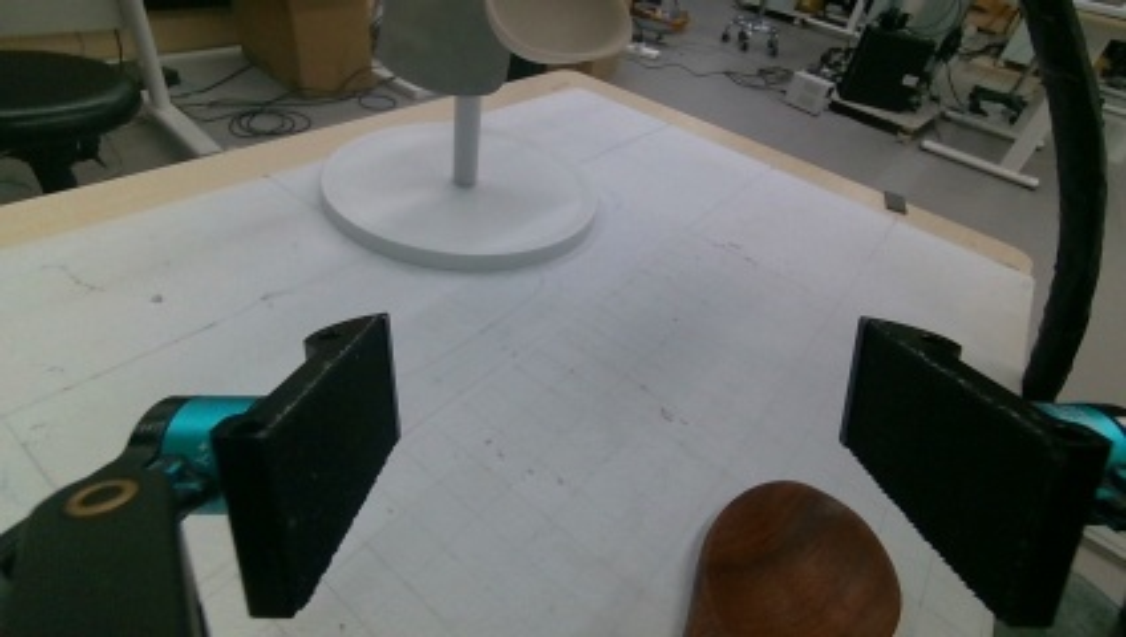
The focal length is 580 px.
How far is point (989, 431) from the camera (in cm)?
7.1
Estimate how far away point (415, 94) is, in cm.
217.2
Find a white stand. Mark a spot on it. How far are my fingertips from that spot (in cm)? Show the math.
Where the fingertips would meet: at (612, 356), depth ≈ 11.4 cm
White stand: at (497, 218), depth ≈ 41.2 cm
Forward = object depth - fingertip depth = 41.2 - 11.4 = 29.8 cm
Right of the fingertips ≈ -5.6 cm
Down from the fingertips ≈ -7.8 cm
Straight-line distance = √(forward² + right² + down²) = √(29.8² + (-5.6)² + (-7.8)²) = 31.3 cm
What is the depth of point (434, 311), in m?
0.342
